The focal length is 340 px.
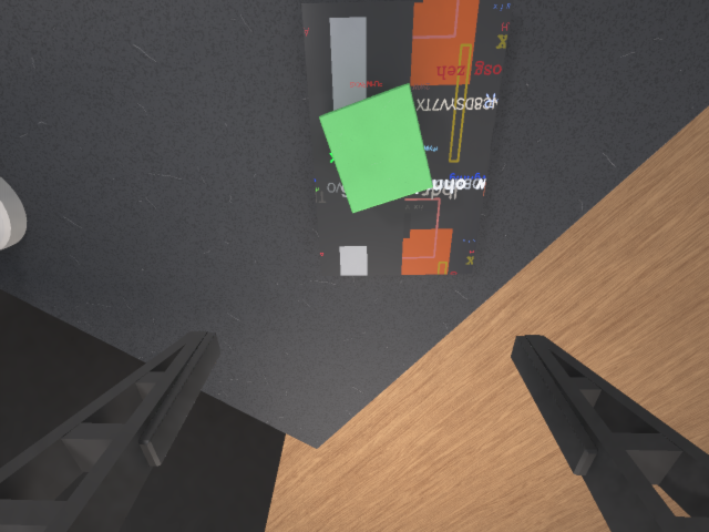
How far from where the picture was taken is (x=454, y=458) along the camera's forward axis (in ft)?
5.910

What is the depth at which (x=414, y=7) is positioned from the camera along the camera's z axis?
22.8 cm

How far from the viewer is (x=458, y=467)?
1.834 m

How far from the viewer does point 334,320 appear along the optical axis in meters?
0.380

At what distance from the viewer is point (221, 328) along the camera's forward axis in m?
0.387

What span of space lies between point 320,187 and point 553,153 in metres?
0.208

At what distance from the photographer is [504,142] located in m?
0.294

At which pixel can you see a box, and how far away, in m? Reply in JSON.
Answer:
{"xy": [378, 149], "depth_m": 0.210}

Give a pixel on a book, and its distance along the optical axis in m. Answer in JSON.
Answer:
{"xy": [449, 114], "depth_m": 0.257}

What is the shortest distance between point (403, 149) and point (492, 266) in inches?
7.57

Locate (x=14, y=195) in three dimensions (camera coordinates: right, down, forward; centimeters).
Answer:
(-32.1, -6.6, 31.8)

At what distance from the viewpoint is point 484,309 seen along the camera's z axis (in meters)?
1.379

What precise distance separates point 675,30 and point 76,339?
0.774 meters

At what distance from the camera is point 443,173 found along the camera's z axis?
0.909 ft

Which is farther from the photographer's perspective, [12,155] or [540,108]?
[12,155]

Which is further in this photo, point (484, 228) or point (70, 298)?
point (70, 298)

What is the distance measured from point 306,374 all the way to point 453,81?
13.57 inches

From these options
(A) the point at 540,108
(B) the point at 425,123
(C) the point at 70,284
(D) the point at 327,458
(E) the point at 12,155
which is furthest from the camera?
(D) the point at 327,458

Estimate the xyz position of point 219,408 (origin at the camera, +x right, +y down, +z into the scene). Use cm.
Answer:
(-23.3, 24.7, 58.2)
